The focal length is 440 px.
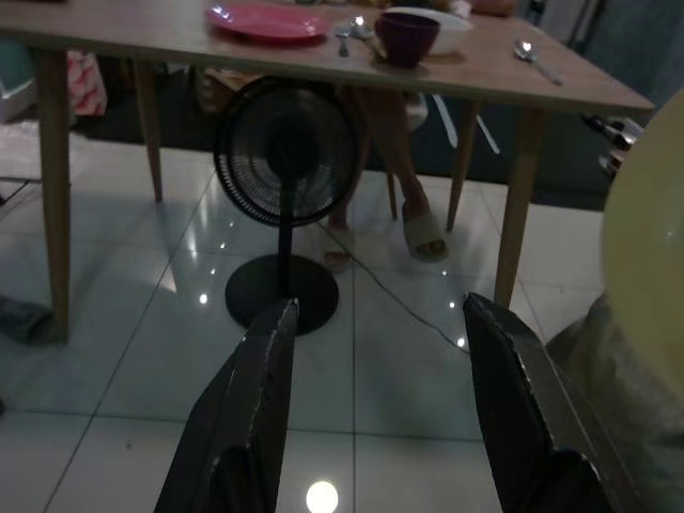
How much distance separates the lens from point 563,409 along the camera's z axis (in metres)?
0.071

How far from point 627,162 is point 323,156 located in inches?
31.11

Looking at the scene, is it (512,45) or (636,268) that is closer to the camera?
(636,268)

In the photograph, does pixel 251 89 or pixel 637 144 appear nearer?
pixel 637 144

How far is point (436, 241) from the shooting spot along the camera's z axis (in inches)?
48.10

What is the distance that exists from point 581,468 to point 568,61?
954 mm

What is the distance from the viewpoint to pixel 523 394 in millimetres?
74

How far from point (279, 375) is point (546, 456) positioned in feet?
0.164

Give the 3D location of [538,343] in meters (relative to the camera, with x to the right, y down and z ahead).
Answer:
(0.037, 0.017, 0.084)

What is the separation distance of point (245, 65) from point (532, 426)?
68.2 centimetres

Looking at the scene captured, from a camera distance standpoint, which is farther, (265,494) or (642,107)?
(642,107)

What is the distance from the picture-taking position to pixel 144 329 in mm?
1119

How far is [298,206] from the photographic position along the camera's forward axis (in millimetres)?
1007

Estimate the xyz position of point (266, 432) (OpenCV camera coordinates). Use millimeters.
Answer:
(-14, 31, 77)

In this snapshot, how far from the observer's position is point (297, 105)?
2.899 feet

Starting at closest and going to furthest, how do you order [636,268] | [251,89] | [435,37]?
[636,268] → [435,37] → [251,89]

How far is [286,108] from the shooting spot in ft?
2.911

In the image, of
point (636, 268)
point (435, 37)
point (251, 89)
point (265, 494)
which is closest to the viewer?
point (265, 494)

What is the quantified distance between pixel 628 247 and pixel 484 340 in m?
0.158

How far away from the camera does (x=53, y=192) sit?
886 millimetres

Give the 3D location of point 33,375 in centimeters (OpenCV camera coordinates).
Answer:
(-70.5, 27.1, 99.2)

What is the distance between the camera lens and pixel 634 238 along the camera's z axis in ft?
0.684
